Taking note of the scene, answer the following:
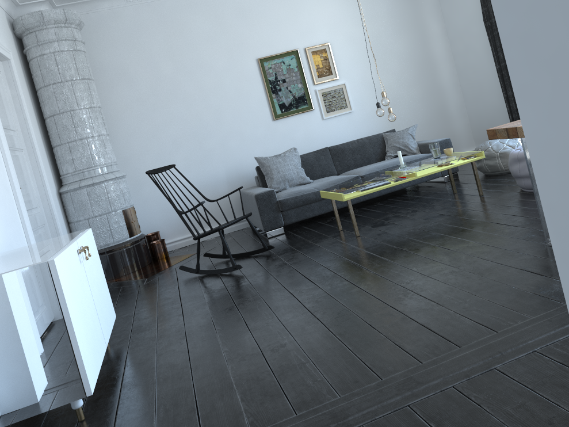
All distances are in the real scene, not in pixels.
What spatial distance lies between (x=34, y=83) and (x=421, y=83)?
4.90 metres

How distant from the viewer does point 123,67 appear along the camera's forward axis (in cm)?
591

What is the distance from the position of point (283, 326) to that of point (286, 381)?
0.61m

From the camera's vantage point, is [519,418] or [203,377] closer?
[519,418]

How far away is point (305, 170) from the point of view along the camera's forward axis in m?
6.10

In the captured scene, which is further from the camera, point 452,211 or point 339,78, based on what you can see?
point 339,78

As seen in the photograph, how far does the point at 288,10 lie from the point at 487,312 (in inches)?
201

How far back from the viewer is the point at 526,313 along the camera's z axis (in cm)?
220

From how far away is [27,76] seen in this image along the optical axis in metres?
5.38

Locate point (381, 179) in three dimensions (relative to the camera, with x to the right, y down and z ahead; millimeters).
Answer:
(1918, -681, 10030)

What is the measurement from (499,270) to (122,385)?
203 centimetres

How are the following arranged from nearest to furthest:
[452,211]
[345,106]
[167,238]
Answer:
[452,211], [167,238], [345,106]

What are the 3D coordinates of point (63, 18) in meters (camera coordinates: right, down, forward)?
(-2.32, -2.04, 5.13)

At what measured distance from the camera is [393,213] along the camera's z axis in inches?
192

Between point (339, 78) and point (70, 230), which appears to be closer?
point (70, 230)

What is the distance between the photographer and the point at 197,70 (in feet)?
20.1

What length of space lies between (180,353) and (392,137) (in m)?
4.20

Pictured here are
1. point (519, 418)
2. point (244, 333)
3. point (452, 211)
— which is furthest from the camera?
point (452, 211)

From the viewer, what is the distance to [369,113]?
22.0 feet

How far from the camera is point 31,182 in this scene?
4.68 meters

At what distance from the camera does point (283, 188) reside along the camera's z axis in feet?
18.9

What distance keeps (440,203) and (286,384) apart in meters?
3.08

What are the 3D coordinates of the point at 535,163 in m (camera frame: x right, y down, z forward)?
(0.22, -0.04, 0.45)
